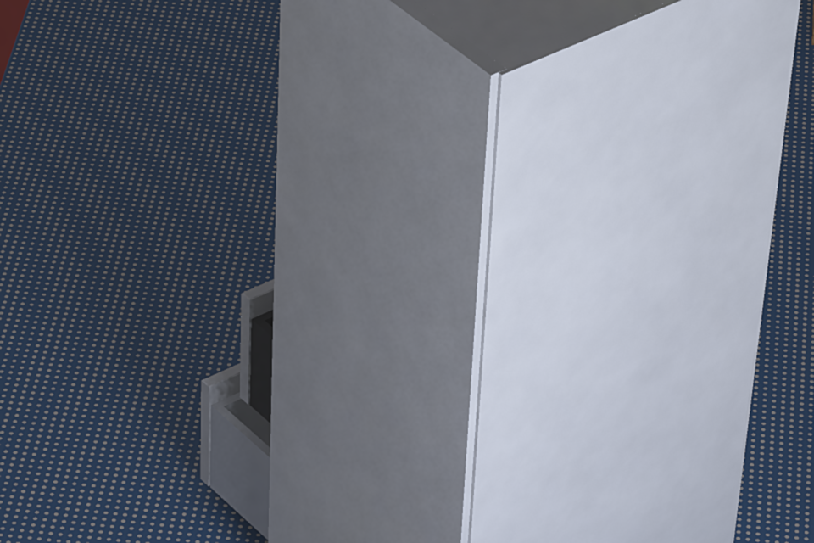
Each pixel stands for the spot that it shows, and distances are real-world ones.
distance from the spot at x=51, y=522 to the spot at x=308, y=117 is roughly 2 feet
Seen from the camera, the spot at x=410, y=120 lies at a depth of 9 feet.
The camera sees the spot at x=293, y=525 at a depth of 10 feet.
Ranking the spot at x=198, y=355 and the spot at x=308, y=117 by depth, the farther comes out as the spot at x=198, y=355.
